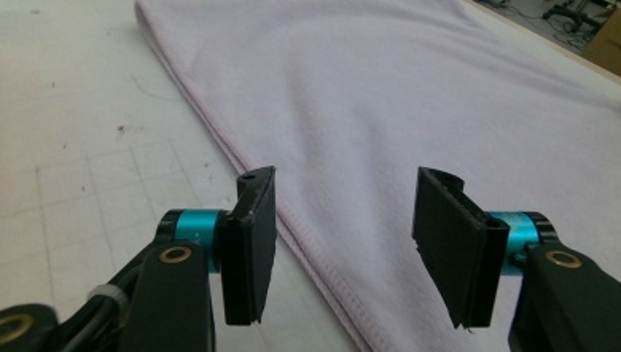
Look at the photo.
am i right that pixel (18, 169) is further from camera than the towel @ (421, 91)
Nope

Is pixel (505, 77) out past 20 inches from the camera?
Nope

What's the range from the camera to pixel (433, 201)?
About 3.7 inches

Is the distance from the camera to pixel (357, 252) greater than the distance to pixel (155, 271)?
Yep

